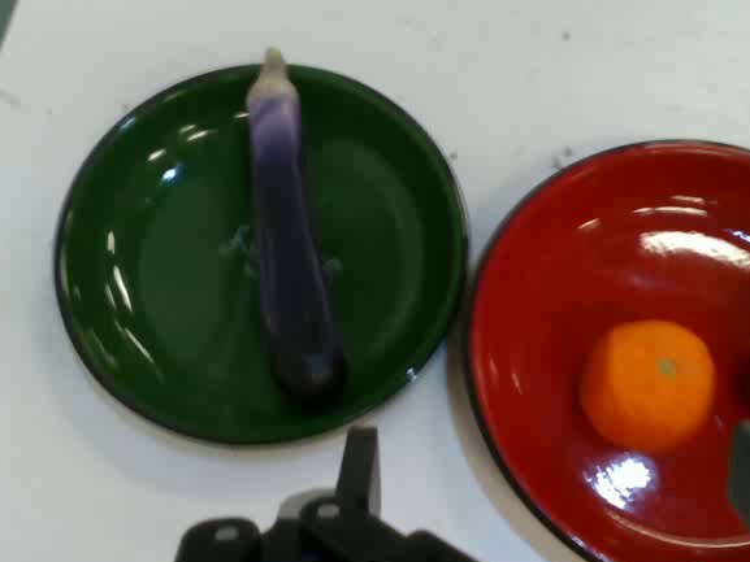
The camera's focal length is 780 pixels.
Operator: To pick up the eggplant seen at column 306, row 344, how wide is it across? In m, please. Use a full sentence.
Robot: Width-wise, the eggplant seen at column 306, row 344 comes in at 0.03 metres.
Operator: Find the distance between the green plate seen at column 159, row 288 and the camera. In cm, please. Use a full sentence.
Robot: The distance from the camera to the green plate seen at column 159, row 288 is 45 centimetres.
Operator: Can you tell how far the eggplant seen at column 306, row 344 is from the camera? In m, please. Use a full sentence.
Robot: The eggplant seen at column 306, row 344 lies at roughly 0.40 metres from the camera.
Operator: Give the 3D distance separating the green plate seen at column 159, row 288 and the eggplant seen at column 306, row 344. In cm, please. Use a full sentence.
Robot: The straight-line distance between the green plate seen at column 159, row 288 and the eggplant seen at column 306, row 344 is 10 centimetres.
